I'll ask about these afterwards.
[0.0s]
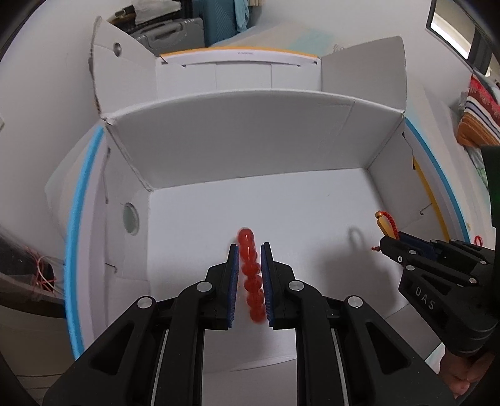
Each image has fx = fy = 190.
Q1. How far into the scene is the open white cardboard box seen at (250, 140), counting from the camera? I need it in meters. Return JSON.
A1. {"value_m": 0.183}

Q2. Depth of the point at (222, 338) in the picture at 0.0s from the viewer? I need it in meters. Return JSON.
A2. {"value_m": 0.154}

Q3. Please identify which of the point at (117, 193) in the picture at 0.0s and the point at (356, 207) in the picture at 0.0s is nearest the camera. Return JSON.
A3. {"value": "point at (117, 193) in the picture at 0.0s"}

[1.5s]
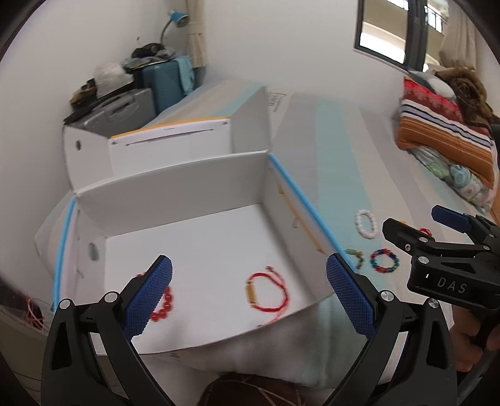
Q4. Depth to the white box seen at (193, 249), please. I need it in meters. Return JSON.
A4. {"value_m": 0.302}

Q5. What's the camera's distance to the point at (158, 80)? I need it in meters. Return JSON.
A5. {"value_m": 0.743}

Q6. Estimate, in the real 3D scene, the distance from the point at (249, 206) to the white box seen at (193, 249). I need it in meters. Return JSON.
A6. {"value_m": 0.135}

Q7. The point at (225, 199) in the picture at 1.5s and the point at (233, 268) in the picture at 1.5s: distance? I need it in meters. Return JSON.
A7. {"value_m": 0.123}

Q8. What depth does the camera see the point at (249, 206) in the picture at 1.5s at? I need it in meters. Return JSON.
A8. {"value_m": 0.373}

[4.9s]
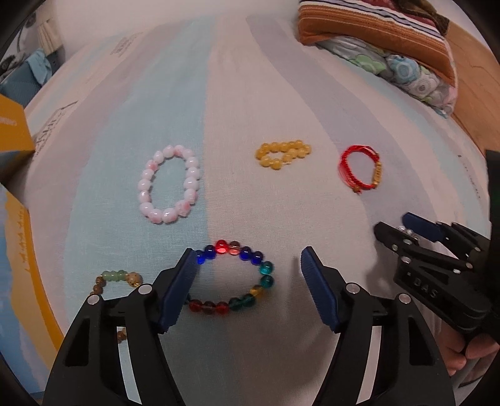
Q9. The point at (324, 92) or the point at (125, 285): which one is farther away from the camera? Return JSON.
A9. {"value": "point at (324, 92)"}

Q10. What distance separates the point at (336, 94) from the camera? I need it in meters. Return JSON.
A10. {"value_m": 0.289}

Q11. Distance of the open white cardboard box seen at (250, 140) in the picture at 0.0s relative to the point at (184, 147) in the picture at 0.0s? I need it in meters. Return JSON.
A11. {"value_m": 0.064}

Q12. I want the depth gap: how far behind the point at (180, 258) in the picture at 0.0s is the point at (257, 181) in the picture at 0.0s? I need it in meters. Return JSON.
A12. {"value_m": 0.047}

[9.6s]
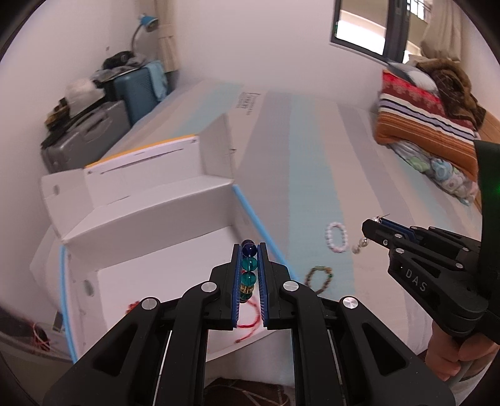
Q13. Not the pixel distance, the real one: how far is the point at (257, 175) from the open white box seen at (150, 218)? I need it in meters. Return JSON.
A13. {"value_m": 0.323}

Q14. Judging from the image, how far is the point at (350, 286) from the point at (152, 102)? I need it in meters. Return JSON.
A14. {"value_m": 1.203}

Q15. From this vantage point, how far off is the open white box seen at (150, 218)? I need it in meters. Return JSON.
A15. {"value_m": 0.282}

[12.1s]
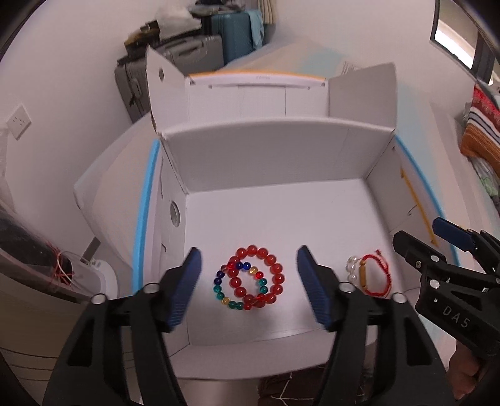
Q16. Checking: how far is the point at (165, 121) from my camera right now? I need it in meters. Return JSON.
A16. {"value_m": 0.204}

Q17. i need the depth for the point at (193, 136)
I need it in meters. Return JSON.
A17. {"value_m": 0.199}

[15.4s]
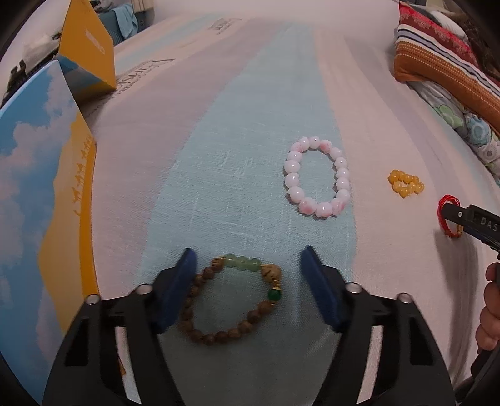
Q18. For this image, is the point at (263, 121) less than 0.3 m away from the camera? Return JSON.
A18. {"value": true}

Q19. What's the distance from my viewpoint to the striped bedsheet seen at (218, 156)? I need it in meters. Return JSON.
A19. {"value_m": 0.152}

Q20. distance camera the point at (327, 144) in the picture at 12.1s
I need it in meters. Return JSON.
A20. {"value_m": 0.234}

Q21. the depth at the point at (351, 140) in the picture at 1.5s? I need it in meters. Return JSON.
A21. {"value_m": 0.679}

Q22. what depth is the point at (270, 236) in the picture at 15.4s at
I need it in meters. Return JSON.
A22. {"value_m": 0.121}

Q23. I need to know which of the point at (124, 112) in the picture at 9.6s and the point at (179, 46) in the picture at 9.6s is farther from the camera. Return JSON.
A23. {"value": "point at (179, 46) in the picture at 9.6s"}

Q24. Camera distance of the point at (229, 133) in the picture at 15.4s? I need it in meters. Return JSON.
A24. {"value_m": 0.167}

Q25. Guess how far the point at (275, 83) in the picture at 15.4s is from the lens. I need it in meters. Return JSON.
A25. {"value_m": 0.240}

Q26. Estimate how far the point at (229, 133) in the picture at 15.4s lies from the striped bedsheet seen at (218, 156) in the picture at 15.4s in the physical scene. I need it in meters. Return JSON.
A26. {"value_m": 0.031}

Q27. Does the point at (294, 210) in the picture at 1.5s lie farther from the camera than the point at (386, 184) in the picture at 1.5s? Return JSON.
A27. {"value": false}

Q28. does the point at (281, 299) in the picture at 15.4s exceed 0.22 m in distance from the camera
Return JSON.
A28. {"value": false}

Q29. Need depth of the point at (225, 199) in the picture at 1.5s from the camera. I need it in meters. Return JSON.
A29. {"value_m": 0.341}

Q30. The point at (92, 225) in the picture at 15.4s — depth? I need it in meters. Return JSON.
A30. {"value_m": 0.116}

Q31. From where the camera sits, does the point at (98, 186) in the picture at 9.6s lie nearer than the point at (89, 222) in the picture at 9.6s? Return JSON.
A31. {"value": false}

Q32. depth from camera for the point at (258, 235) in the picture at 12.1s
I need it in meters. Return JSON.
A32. {"value_m": 0.256}

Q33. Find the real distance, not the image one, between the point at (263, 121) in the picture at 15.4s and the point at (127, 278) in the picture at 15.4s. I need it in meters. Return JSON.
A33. {"value_m": 0.181}

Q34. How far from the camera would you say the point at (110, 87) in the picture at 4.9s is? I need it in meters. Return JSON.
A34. {"value_m": 0.277}

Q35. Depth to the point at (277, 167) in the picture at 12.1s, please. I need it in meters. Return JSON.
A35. {"value_m": 0.265}

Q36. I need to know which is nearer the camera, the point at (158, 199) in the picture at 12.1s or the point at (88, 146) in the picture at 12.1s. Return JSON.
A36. {"value": "point at (158, 199) in the picture at 12.1s"}

